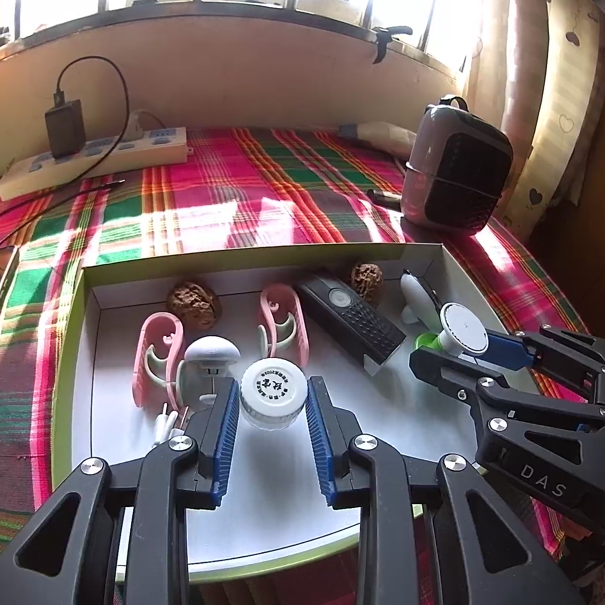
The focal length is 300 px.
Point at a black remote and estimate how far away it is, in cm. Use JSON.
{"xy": [369, 338], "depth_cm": 14.5}
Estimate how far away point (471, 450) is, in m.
0.130
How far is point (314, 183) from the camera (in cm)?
30.4
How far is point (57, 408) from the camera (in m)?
0.088
